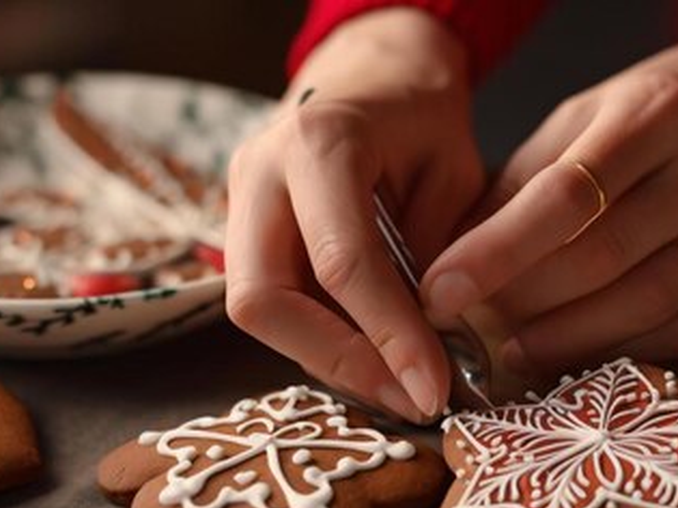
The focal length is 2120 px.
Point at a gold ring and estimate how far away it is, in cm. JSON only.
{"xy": [597, 194], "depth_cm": 55.9}
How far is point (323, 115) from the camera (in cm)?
56.6
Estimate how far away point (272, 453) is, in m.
0.528
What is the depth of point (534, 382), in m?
0.577
